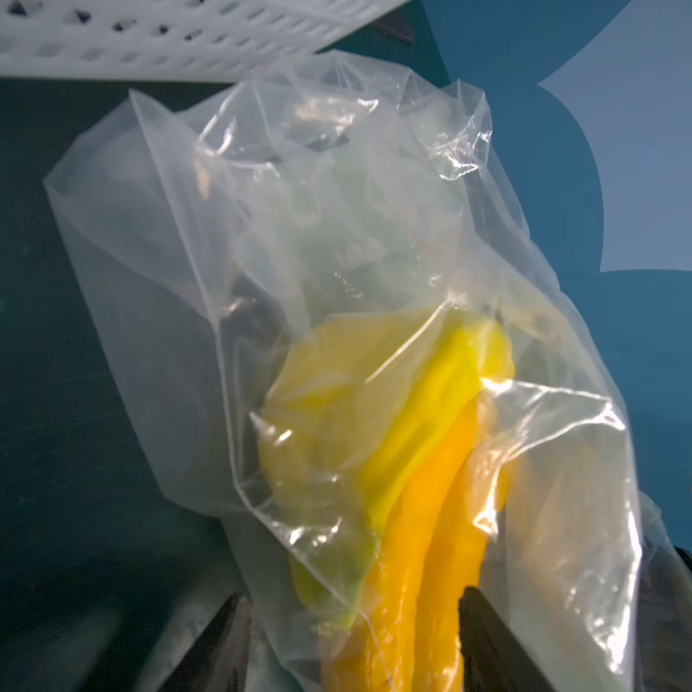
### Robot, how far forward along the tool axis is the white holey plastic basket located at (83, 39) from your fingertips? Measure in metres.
0.049 m

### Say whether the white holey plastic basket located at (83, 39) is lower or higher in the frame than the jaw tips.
higher

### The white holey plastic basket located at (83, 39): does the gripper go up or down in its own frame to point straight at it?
up

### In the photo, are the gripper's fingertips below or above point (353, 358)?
below

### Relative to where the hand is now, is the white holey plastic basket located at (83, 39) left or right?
left

